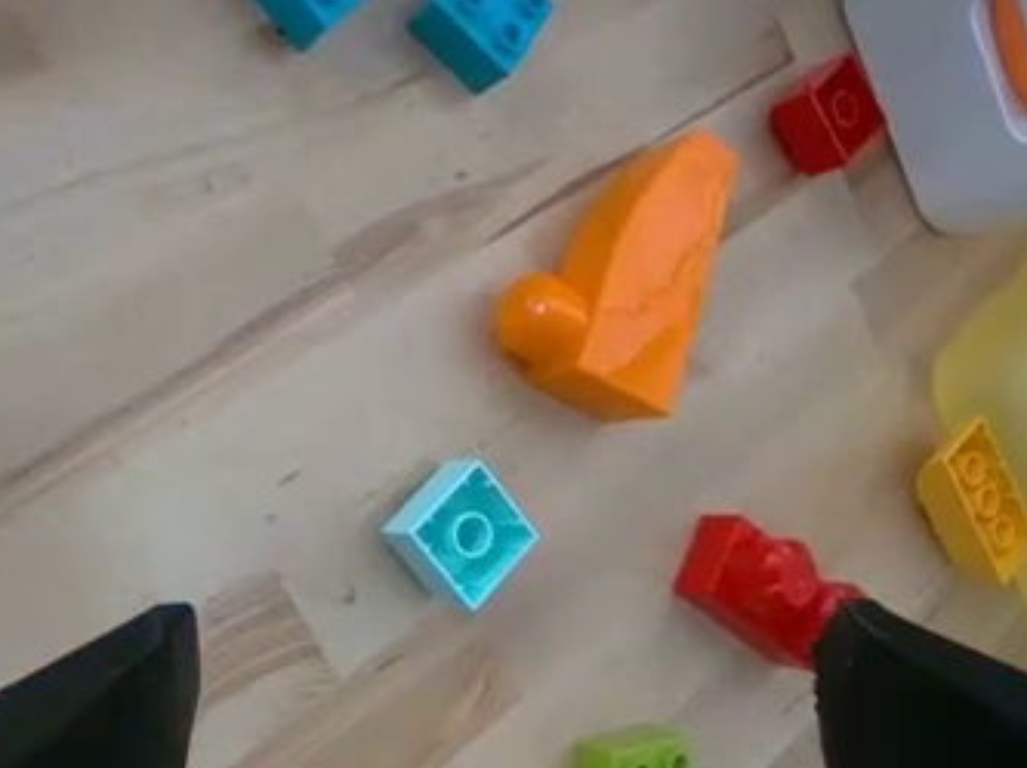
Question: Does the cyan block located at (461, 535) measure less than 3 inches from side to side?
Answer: Yes.

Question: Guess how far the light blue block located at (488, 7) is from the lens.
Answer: ~11.9 inches.

